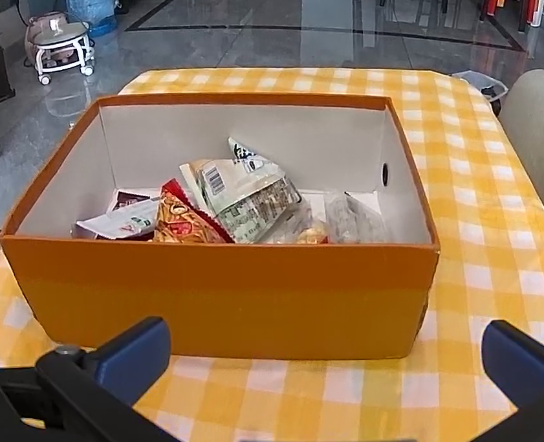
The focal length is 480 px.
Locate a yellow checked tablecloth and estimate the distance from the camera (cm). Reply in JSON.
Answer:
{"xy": [471, 186], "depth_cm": 51.2}

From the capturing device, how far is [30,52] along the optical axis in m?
1.881

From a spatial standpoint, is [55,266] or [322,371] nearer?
[55,266]

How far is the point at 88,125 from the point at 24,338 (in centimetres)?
20.3

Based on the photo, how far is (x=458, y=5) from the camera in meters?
2.744

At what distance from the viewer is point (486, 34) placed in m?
2.296

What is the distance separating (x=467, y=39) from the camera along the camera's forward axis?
2210 millimetres

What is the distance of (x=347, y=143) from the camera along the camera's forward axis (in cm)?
46.8

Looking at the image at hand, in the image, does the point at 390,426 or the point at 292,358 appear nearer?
the point at 390,426

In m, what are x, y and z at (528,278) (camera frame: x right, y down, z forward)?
(0.234, 0.055, 0.400)

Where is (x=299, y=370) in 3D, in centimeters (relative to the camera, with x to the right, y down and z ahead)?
(1.9, 10.9, 34.3)

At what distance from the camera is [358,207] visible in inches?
16.88

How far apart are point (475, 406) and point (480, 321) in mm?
83

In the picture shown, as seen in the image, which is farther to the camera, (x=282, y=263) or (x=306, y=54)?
(x=306, y=54)

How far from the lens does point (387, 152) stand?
449mm

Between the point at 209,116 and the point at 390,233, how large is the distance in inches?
8.01

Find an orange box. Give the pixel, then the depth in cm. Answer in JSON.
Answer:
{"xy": [232, 296], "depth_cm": 30.7}

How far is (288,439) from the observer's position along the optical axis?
30.0 cm

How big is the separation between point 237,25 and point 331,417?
232.6 centimetres
